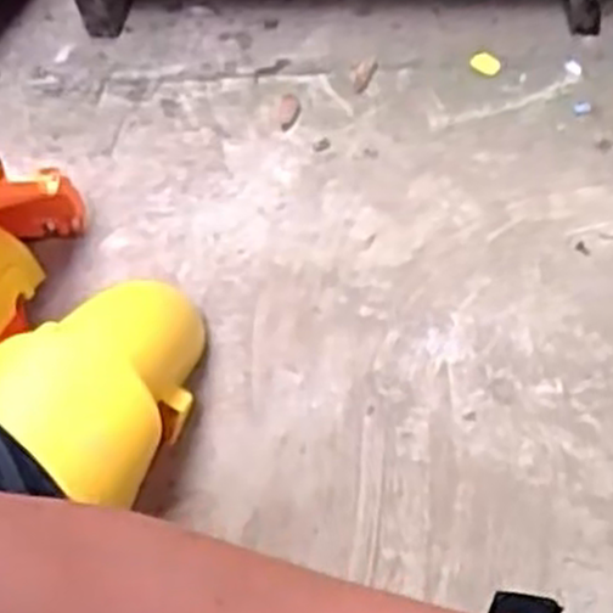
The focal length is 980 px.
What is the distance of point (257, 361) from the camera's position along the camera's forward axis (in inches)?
33.45

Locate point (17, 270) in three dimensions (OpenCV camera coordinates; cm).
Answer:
(-24.5, -2.8, 91.1)

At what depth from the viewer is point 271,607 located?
0.797ft

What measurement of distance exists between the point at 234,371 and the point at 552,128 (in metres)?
0.411

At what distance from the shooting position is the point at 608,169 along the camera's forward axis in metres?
0.932

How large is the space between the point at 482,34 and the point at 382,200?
273mm

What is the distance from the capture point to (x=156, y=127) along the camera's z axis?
1.071m

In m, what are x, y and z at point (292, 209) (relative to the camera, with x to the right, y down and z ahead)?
(-0.010, -0.090, 0.958)

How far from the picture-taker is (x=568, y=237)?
0.887 meters

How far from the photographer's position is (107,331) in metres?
0.713

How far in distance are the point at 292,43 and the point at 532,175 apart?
33.0cm

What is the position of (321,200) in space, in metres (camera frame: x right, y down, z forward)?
(0.018, -0.101, 0.962)

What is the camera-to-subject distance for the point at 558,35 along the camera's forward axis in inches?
42.18

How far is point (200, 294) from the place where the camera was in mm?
902

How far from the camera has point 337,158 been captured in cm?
99.6
